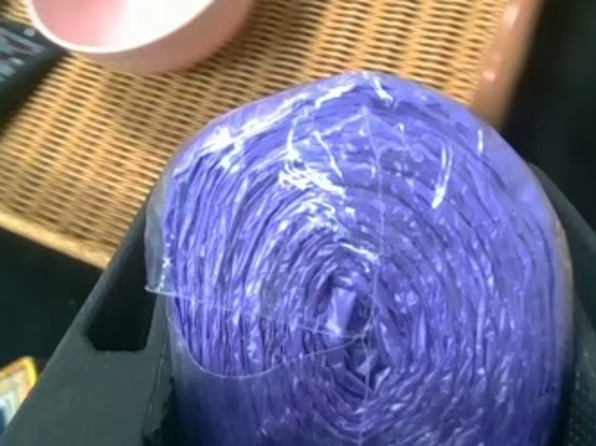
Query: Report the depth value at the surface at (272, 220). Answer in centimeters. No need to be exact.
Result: 8 cm, roughly.
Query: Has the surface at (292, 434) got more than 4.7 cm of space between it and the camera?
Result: yes
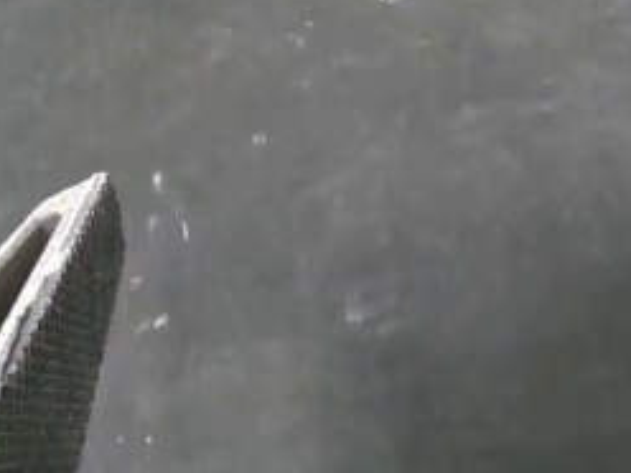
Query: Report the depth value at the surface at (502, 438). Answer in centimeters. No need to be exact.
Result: 25 cm, roughly.
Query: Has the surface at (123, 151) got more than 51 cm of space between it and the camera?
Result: no
